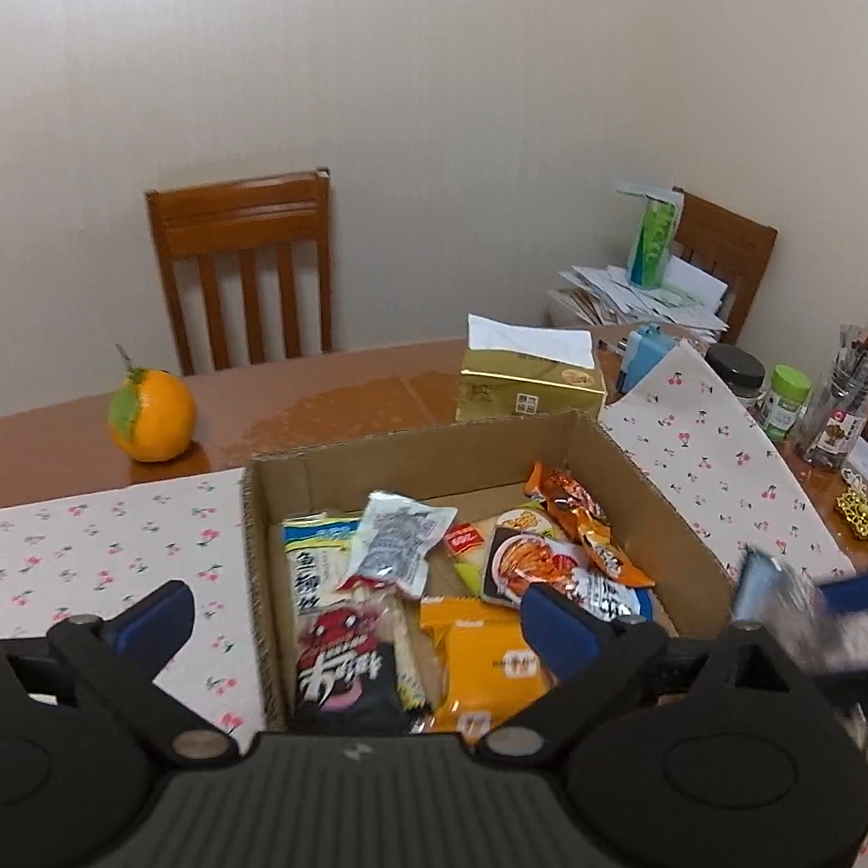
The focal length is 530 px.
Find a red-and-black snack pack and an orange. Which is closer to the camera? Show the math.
Red-and-black snack pack: pixel (343, 668), depth ≈ 24.1 cm
Orange: pixel (153, 425), depth ≈ 41.9 cm
Depths: 24.1 < 41.9
Closer to the camera: red-and-black snack pack
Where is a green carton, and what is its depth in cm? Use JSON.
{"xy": [654, 239], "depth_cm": 101.2}
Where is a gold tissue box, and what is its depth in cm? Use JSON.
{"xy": [529, 382], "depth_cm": 44.2}
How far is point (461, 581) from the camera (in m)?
0.314
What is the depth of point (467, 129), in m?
1.050
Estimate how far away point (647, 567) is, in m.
0.315
